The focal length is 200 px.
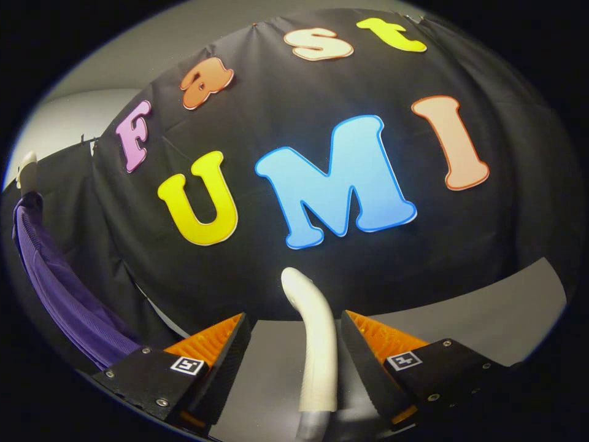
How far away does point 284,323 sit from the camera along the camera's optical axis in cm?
28.9

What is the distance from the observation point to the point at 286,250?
572mm

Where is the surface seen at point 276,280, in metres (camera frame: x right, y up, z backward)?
(-0.057, -0.216, -0.613)

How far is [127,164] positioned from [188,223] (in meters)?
0.481

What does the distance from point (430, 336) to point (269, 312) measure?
0.611 m

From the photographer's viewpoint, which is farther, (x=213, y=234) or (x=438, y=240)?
(x=213, y=234)

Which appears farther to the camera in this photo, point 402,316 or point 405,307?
point 405,307

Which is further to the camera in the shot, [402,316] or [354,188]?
[354,188]

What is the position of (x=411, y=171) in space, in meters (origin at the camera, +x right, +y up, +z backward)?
(0.281, 0.139, -0.415)

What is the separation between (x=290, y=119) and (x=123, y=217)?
0.929 meters

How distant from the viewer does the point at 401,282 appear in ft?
1.639

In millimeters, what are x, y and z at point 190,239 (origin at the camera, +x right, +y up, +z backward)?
(-377, -72, -659)

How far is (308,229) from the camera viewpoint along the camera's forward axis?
0.534 metres

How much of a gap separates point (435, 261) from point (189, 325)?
3.860 feet

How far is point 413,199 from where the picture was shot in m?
0.432

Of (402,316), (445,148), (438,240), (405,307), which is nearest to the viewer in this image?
(402,316)

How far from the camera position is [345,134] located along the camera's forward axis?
1.424ft

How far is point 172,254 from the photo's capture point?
712mm

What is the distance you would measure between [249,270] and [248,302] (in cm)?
17.3

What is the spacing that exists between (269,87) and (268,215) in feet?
1.400

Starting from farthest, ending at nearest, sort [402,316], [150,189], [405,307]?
[150,189]
[405,307]
[402,316]

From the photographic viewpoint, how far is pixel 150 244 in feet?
2.403

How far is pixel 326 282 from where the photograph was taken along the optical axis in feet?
1.864
